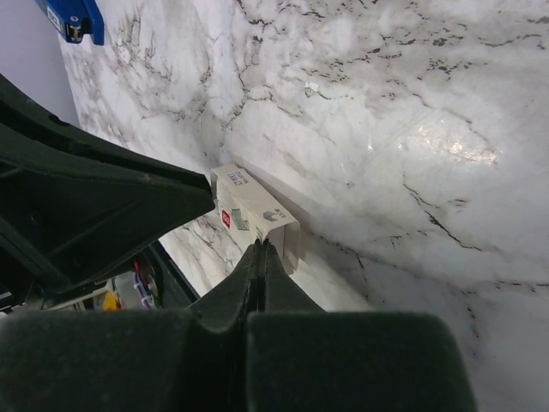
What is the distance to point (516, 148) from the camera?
3.11 inches

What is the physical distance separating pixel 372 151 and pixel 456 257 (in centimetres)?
4.2

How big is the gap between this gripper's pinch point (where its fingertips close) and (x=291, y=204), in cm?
2.6

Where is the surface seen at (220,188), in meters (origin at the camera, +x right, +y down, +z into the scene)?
(-0.029, -0.010, 0.177)

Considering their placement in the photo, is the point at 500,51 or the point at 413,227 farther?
the point at 413,227

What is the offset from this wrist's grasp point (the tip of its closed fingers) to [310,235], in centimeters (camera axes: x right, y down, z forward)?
(2.1, -0.7, 0.3)

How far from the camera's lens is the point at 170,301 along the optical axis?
41.8cm

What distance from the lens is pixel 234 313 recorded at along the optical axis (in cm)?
7.7

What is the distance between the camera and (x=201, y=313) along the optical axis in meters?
0.077

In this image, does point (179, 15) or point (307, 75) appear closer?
point (307, 75)

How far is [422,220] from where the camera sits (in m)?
0.105

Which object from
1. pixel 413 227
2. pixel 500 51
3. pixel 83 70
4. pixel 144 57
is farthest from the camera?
pixel 83 70

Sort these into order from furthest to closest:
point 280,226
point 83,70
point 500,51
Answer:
point 83,70 → point 280,226 → point 500,51

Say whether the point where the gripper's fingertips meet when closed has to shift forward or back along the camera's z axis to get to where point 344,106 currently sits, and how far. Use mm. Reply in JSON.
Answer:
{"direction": "back", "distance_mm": 33}

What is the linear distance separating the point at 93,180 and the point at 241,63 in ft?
0.280

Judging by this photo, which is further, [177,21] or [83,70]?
[83,70]

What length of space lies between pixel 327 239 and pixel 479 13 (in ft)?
0.303

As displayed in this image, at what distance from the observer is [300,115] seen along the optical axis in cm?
13.5

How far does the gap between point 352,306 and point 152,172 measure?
120mm

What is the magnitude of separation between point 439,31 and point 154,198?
134 mm

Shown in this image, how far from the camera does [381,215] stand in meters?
0.117

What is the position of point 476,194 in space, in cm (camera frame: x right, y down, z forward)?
(5.3, -0.4, 8.9)

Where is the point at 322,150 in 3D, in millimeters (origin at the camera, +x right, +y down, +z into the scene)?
(18, -22, 131)

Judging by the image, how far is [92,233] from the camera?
160 millimetres

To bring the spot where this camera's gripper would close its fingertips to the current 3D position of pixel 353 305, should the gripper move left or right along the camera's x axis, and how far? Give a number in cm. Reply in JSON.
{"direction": "right", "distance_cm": 3.9}

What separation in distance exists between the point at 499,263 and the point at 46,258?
173 millimetres

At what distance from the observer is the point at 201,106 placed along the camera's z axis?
20.2 cm
